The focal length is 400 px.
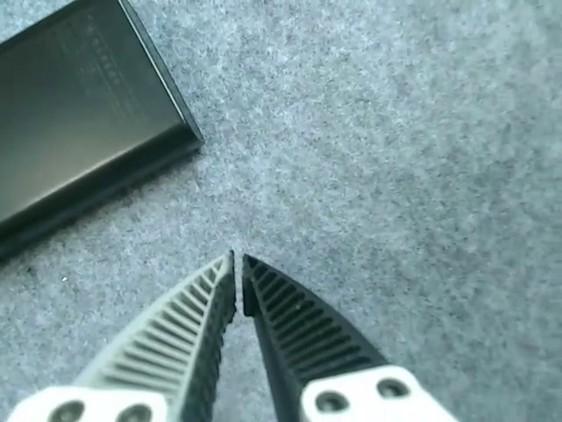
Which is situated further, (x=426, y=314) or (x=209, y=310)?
(x=426, y=314)

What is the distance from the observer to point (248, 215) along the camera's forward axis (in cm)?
16.2

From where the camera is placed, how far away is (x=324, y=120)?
160 mm

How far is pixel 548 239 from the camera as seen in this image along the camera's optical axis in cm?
16.1

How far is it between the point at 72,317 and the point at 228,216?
0.08 meters

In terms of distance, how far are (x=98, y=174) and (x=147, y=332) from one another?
0.234 feet

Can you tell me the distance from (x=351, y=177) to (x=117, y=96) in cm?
9.2

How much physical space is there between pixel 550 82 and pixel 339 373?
15.2 centimetres

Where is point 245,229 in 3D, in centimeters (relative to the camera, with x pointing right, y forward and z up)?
(-1.4, 16.2, -0.7)

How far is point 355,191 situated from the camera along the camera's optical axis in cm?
16.1

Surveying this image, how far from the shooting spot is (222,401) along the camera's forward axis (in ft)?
0.54

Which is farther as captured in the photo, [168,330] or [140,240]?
[140,240]

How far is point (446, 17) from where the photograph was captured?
15.8 centimetres

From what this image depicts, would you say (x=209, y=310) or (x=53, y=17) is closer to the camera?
(x=209, y=310)

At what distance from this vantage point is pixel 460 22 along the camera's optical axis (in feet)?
0.52

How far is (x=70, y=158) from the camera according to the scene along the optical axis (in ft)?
0.46

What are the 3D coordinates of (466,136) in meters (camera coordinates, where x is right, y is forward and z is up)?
(0.075, 0.160, 0.030)

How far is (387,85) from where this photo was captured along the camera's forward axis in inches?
6.28

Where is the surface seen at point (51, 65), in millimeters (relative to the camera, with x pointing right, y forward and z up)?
(-79, 137, 50)

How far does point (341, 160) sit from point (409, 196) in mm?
31

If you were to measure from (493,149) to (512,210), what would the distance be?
26 millimetres
